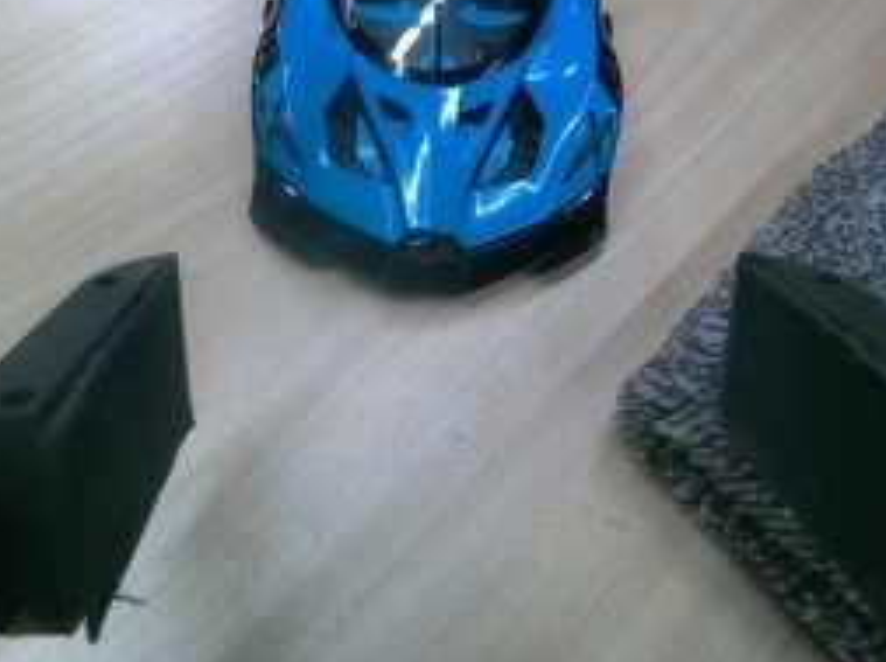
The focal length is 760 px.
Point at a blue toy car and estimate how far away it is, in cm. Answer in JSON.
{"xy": [435, 71], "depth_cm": 13.4}
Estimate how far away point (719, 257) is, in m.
0.149
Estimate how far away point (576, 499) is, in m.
0.125
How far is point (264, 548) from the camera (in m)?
0.120
